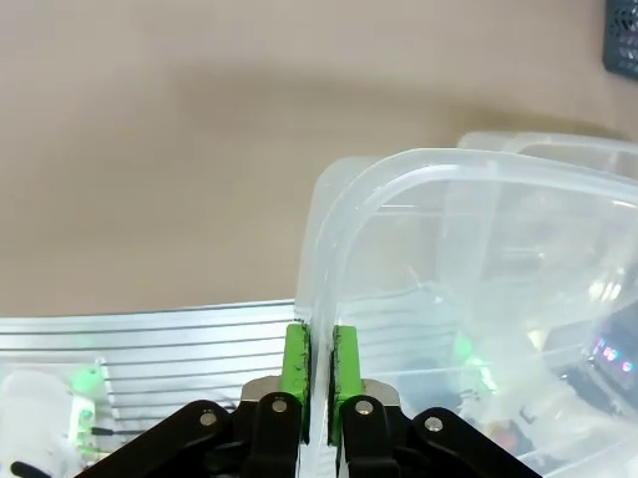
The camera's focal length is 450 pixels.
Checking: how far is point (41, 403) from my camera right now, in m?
The depth is 0.528 m.

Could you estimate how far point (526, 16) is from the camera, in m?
Looks like 0.402 m.

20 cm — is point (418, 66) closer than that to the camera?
No

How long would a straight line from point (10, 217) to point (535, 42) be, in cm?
About 55.5 cm, straight-line.

